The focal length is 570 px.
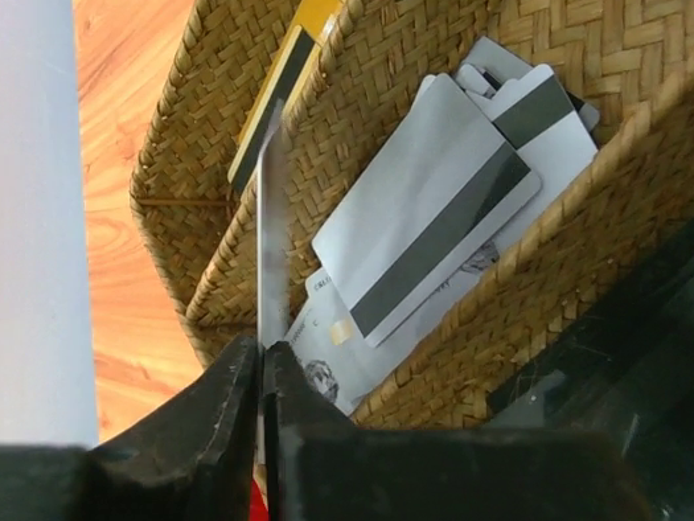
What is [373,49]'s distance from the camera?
17.8cm

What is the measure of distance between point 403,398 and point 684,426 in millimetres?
71

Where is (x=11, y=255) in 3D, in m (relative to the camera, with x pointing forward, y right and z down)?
(0.493, -0.311, -0.005)

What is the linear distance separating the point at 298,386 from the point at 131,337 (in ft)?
1.185

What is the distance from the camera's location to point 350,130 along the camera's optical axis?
0.658ft

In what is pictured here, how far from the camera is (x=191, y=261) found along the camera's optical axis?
262mm

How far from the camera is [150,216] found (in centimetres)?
26.9

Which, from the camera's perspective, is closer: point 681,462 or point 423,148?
point 681,462

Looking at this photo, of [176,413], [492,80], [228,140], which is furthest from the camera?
[228,140]

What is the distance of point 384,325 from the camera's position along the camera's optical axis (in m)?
0.208

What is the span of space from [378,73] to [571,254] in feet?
0.281

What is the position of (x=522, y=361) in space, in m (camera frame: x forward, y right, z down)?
(0.189, 0.056, 0.033)

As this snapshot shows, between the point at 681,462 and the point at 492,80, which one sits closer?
the point at 681,462

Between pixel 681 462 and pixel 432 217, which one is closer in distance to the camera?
pixel 681 462

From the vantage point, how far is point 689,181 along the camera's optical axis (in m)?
0.144

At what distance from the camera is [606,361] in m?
0.167

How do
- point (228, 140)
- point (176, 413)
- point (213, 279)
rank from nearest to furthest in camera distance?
point (176, 413), point (213, 279), point (228, 140)

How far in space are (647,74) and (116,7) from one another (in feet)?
1.304

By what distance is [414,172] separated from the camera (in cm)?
19.8

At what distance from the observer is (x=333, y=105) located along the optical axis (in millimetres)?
187

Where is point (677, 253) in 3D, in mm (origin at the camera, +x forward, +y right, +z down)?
(157, 85, -2)

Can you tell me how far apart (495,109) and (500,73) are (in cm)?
2.0
